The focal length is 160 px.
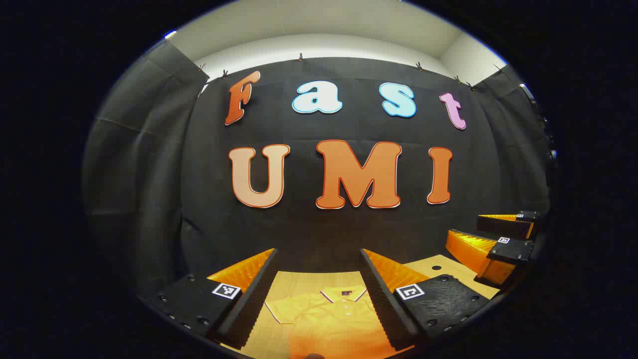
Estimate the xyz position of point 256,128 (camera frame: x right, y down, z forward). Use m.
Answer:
(-0.291, -0.297, 0.680)

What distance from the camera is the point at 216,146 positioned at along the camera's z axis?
0.69m

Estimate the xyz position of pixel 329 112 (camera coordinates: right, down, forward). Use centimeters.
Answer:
(5.4, -37.3, 67.2)

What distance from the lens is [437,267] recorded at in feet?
1.69

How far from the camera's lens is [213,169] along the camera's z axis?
68.5 cm

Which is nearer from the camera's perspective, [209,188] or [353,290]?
[353,290]

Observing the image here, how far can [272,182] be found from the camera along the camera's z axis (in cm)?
67.9

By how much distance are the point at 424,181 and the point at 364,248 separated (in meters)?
0.46

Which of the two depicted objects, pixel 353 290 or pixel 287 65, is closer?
pixel 353 290

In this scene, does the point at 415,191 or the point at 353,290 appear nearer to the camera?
the point at 353,290

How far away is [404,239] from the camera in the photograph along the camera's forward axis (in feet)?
2.14

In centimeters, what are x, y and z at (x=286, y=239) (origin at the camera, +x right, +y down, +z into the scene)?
(-14.4, 29.2, 68.4)

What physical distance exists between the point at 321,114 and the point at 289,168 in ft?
1.04

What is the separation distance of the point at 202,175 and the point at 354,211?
0.79 metres

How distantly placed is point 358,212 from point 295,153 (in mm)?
401

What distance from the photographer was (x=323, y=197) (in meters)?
0.66

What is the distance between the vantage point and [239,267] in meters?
0.10

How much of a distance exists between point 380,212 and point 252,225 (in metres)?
0.60

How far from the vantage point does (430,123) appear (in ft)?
2.08

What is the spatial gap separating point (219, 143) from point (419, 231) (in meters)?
1.14

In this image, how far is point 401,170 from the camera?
2.136ft
